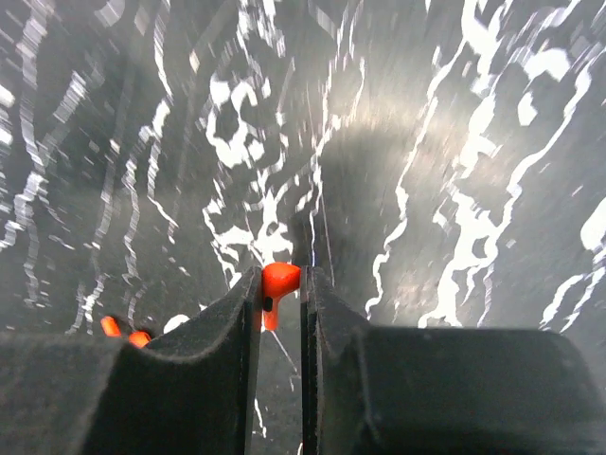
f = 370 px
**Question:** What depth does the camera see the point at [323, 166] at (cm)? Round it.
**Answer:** 19 cm

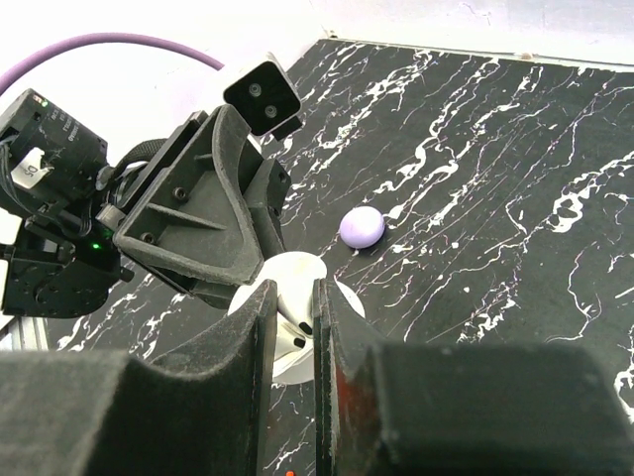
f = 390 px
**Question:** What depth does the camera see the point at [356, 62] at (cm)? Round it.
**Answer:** 64 cm

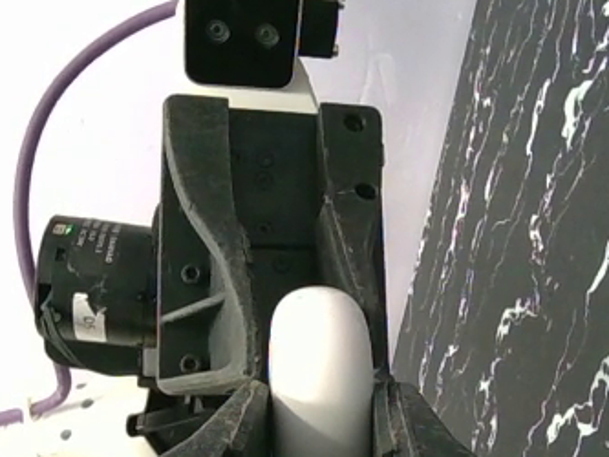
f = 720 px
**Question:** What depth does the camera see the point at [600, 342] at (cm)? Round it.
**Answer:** 36 cm

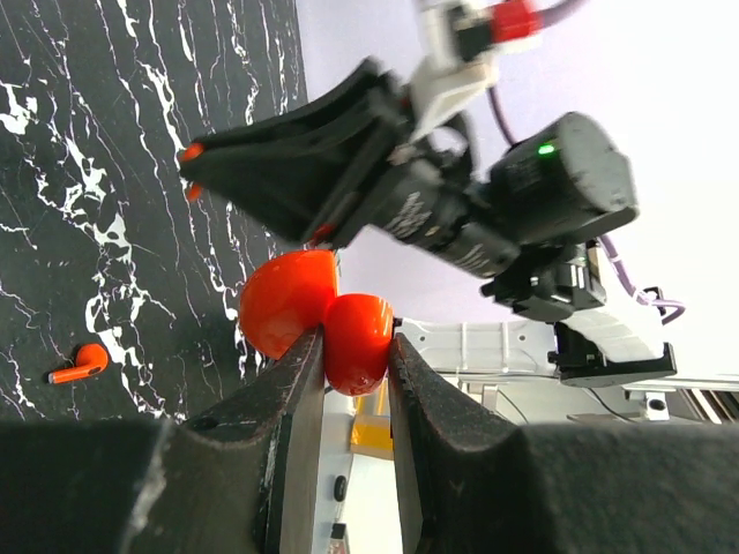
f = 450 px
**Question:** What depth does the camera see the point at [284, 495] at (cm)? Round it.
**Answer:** 7 cm

